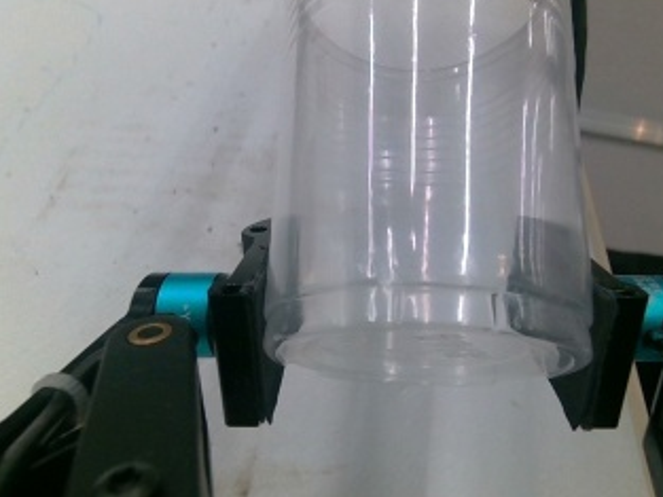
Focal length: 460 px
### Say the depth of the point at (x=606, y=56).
153.4 cm

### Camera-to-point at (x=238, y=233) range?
21.8 cm

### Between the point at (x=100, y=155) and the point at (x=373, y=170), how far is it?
21.2 cm

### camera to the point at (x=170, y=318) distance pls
7.9 cm

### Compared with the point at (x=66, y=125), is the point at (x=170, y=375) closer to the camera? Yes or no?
yes

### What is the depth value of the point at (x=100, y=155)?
24.6 cm

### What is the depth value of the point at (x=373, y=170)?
7.9 cm

